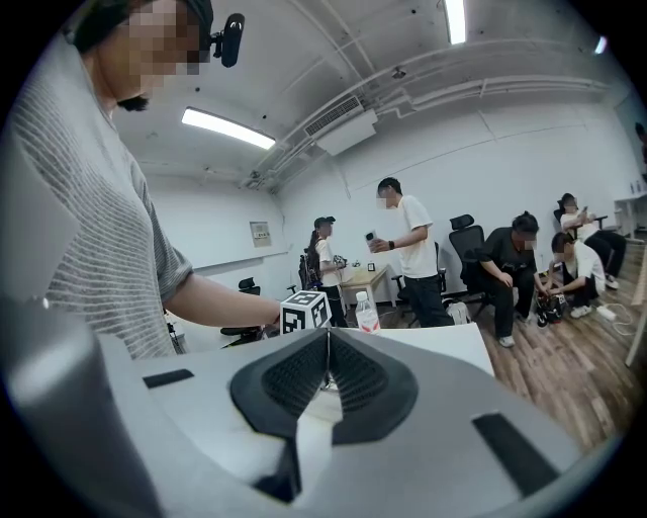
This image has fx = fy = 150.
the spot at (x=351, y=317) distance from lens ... 99.7 in
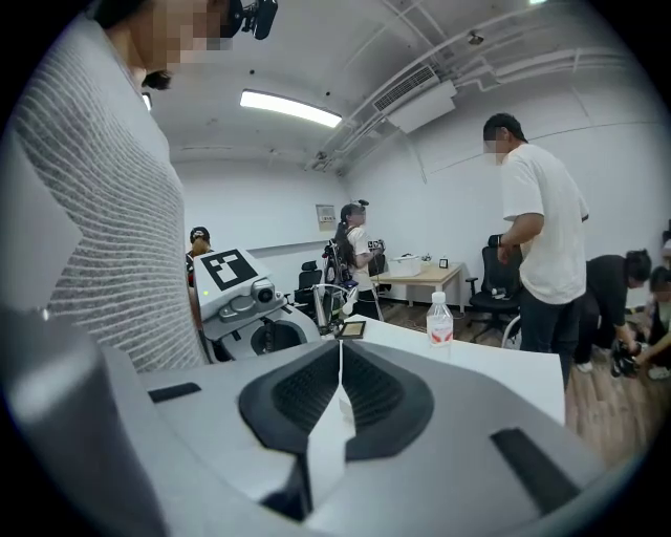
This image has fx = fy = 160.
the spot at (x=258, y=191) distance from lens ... 95.9 in
